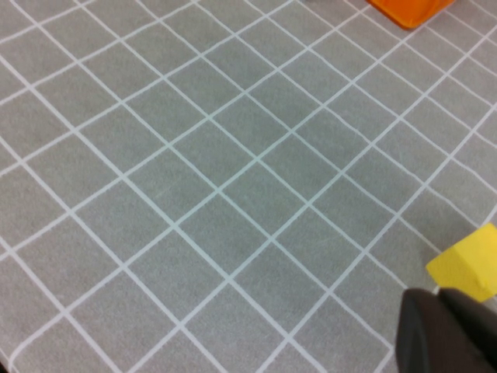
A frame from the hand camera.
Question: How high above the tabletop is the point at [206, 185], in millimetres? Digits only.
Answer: 0

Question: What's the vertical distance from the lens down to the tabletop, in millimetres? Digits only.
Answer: 262

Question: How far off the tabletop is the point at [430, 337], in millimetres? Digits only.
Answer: 182

